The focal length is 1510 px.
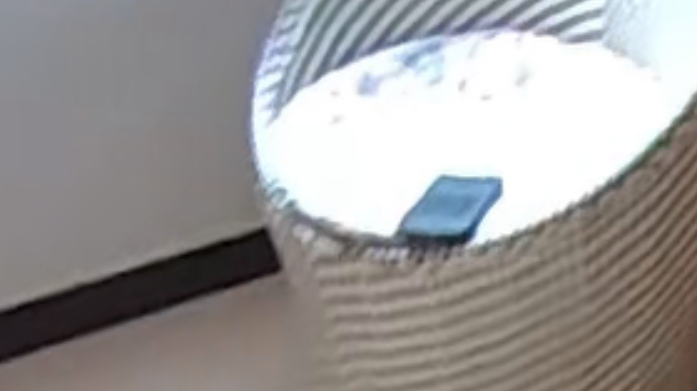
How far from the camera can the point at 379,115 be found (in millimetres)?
1916

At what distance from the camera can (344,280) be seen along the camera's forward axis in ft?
5.393

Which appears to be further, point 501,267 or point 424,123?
point 424,123

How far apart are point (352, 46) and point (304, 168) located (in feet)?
0.688

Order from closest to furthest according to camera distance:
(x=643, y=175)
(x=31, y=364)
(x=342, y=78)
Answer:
(x=643, y=175)
(x=342, y=78)
(x=31, y=364)

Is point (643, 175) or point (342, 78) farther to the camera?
point (342, 78)

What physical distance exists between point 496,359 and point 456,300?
11.3 centimetres

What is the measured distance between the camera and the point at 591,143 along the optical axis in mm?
1949

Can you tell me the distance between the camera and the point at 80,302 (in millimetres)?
2180

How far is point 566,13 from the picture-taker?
74.93 inches

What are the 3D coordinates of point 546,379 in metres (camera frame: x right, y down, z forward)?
(0.225, 0.208, 1.716)

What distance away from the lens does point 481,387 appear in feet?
5.631

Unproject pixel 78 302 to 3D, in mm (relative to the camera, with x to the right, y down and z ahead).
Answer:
(-386, 153, 2178)

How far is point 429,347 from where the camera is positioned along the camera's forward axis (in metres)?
1.682

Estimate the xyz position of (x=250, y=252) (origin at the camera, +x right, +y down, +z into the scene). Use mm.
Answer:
(-141, 82, 2183)

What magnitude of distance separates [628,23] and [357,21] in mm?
376

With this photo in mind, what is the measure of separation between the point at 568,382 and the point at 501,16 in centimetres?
52.7

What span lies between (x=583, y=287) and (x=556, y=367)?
0.400 ft

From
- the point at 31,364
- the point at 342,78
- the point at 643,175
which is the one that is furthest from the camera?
the point at 31,364

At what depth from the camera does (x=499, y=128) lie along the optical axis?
1.941 metres

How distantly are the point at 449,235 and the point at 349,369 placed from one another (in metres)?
0.239

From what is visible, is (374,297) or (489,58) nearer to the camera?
(374,297)

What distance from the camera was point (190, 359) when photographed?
7.546 feet
